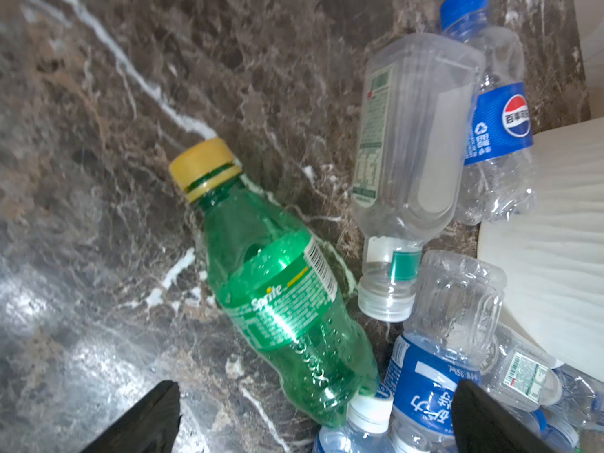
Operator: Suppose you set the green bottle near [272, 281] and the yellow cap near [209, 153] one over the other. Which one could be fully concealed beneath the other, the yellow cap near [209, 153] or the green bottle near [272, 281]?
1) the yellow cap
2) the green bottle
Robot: 1
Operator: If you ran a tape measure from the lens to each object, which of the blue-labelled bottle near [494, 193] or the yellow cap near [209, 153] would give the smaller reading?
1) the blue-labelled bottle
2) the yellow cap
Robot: 2
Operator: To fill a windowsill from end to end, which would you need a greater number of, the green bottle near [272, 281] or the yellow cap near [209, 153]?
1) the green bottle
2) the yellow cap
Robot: 2
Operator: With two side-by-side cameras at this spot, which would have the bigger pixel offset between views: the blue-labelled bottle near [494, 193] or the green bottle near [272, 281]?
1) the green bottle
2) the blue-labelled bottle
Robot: 1
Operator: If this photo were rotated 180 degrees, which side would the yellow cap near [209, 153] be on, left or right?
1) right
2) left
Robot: 1
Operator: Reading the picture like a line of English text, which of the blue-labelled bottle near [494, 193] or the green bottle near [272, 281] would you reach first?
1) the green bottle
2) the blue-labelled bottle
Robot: 1
